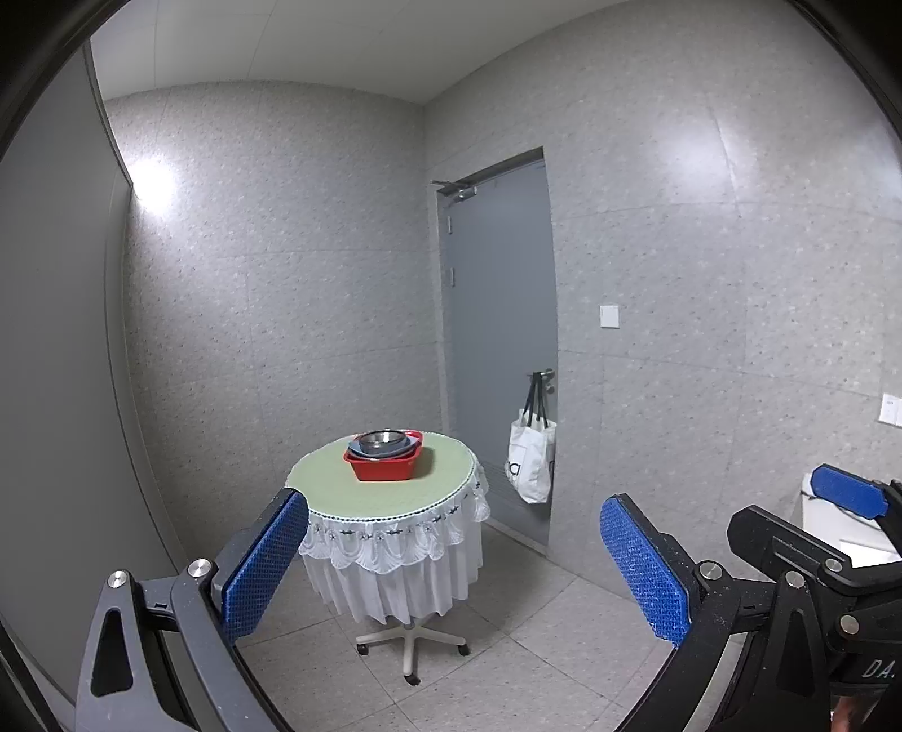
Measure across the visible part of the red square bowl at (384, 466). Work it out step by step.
Actual size ≈ 20.8 cm
Opposite edges: (354, 472), (421, 449)
Apparent size = √((421 - 354)² + (472 - 449)²) = 71 px
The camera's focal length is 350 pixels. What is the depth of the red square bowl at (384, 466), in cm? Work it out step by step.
Distance from the camera = focal length × actual size / apparent size = 350 × 20.8 / 71 = 102.5 cm
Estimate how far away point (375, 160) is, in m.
1.769
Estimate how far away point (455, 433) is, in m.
2.400
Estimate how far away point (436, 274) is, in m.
2.154
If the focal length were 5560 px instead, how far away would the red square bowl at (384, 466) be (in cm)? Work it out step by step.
Distance from the camera = focal length × actual size / apparent size = 5560 × 20.8 / 71 = 1628.8 cm
